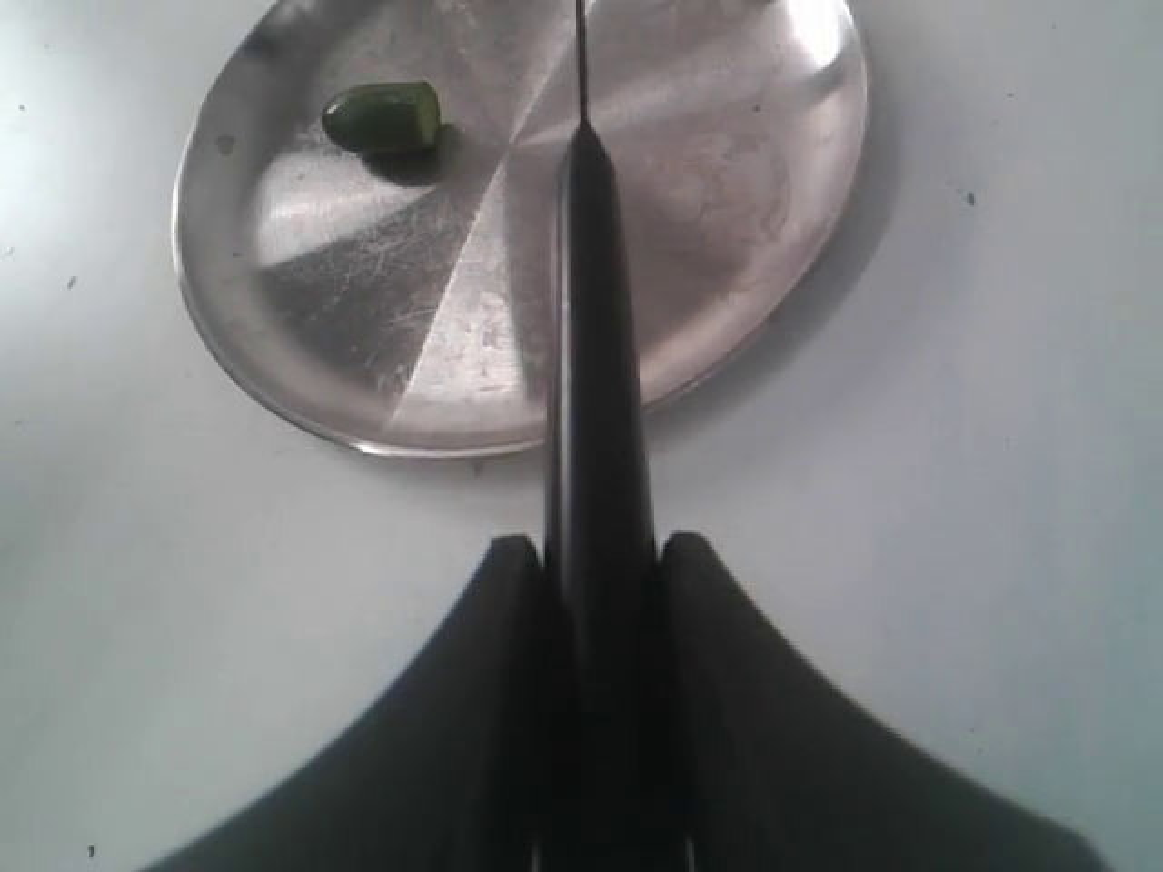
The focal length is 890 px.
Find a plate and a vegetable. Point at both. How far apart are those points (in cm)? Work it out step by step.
Plate: at (725, 218), depth ≈ 31.2 cm
Vegetable: at (382, 115), depth ≈ 34.0 cm
Difference across the image ≈ 13.3 cm
Depth difference = 34.0 - 31.2 = 2.8 cm
Distance = √(difference across the image² + depth difference²) = √(13.3² + 2.8²) = 13.6 cm
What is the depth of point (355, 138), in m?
0.348
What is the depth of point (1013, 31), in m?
0.332
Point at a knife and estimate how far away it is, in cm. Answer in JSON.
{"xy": [596, 364], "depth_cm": 12.8}
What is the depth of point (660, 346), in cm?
29.6
